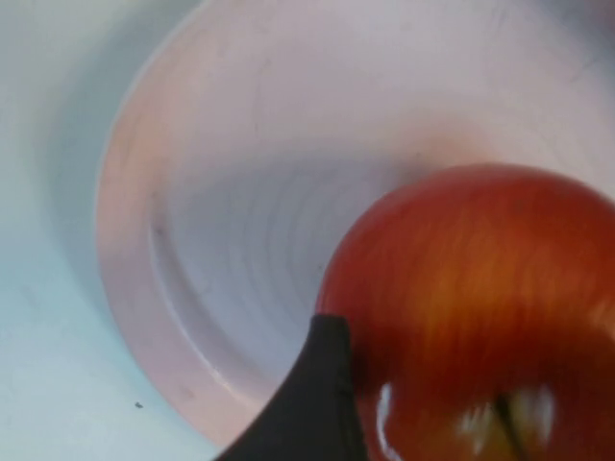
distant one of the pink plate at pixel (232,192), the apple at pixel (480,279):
The pink plate.
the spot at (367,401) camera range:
10.9 cm.
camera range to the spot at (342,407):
8.4 cm.
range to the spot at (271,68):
16.2 cm.
